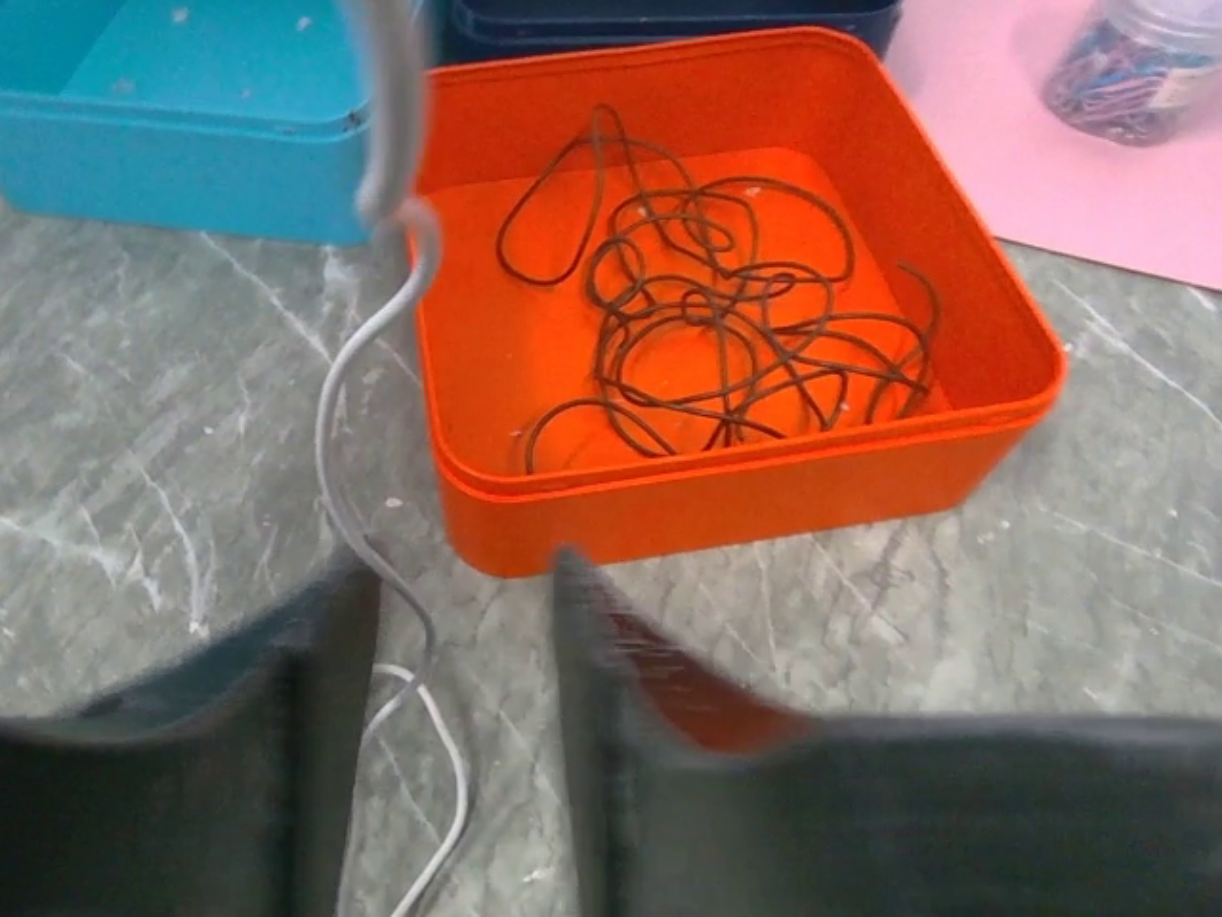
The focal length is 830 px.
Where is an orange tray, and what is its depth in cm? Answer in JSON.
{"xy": [766, 104], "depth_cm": 34.1}
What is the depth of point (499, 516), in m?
0.230
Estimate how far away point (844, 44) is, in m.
0.312
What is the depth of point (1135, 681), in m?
0.242
